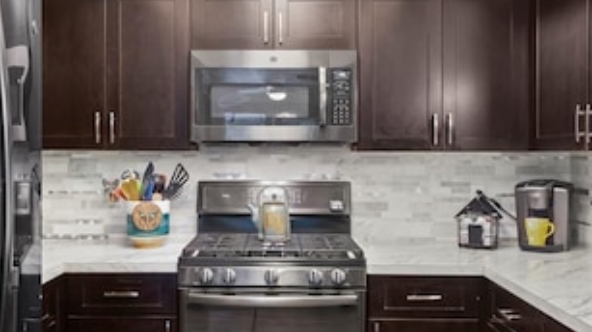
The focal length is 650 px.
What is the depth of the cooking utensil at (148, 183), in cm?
327.2
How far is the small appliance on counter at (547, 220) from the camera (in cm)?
302.3
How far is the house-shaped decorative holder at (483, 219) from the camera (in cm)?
314.6
